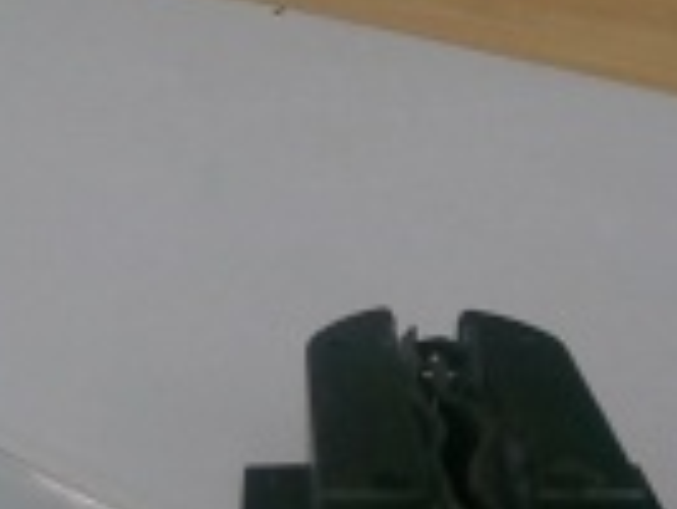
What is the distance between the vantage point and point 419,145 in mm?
228

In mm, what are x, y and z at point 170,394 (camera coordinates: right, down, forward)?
(-28, 24, 186)

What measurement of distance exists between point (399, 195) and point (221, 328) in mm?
46

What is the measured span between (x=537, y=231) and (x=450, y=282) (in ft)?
0.066

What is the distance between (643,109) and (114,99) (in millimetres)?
116

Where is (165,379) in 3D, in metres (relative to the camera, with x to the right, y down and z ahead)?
(-0.030, 0.022, 0.189)

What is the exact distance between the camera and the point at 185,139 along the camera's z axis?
24.0 centimetres

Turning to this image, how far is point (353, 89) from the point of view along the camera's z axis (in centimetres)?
24.6

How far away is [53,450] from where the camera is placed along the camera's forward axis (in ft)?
0.591

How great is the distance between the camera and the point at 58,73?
0.267 metres

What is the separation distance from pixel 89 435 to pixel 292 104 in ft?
0.310

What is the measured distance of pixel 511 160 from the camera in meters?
0.221

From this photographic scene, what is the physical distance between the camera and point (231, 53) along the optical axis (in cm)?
26.3

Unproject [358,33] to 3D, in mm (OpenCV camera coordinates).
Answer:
(5, -51, 262)

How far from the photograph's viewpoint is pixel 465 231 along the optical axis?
0.207 m

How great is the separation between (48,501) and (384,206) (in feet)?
0.278

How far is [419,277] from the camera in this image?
200 mm
